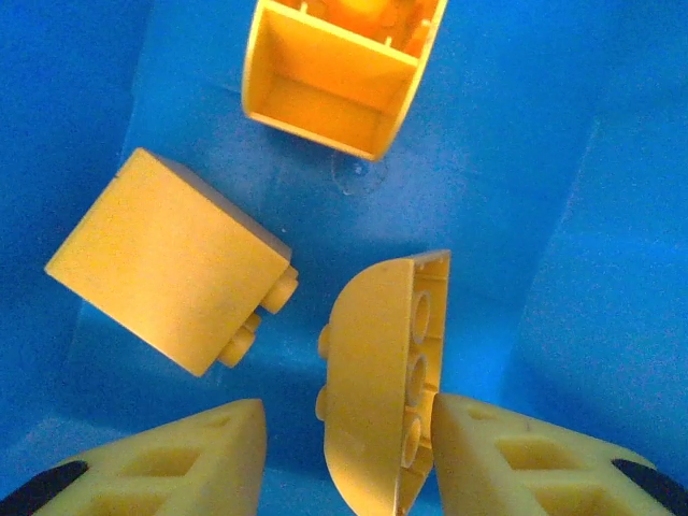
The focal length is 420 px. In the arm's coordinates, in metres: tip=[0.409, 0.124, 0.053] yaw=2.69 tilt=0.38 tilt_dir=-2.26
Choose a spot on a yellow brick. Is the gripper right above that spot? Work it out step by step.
Yellow brick: pixel (376, 355)
Going straight down, the gripper lands at: (350, 417)
Gap right in the image ~ 0.004 m
Gap up in the image ~ 0.016 m
Image right, in the arm's axes = (cos(yaw), sin(yaw)) = (cos(2.69), sin(2.69)) = (-0.900, 0.436)
Image up, in the arm's axes = (-sin(yaw), cos(yaw)) = (-0.436, -0.900)
Move = gap right * image right + gap up * image up = 0.004 * (-0.900, 0.436) + 0.016 * (-0.436, -0.900) = (-0.011, -0.013) m
New position = tip + move = (0.409, 0.124) + (-0.011, -0.013) = (0.398, 0.111) m
Distance to move = sqrt((-0.011)**2 + (-0.013)**2) = 0.017 m
Lined up (within 0.02 m)? 0.017 < 0.02, so yes
